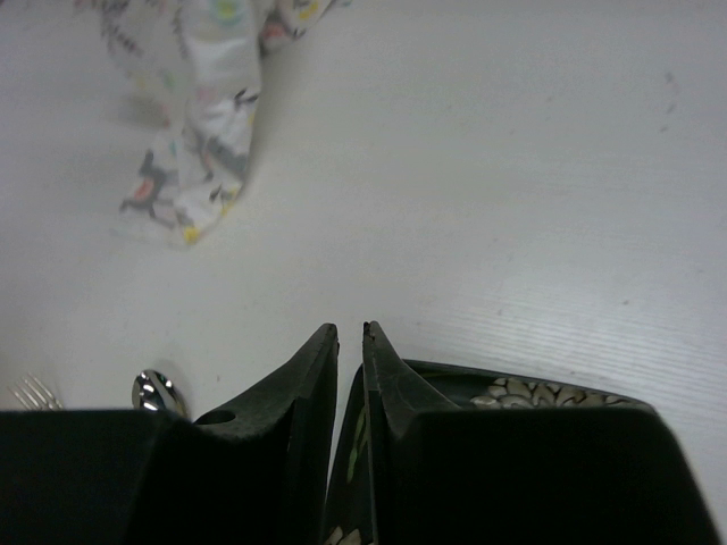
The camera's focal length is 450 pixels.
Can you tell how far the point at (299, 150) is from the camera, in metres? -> 0.421 metres
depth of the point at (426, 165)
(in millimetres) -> 385 millimetres
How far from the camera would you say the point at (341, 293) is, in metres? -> 0.359 metres
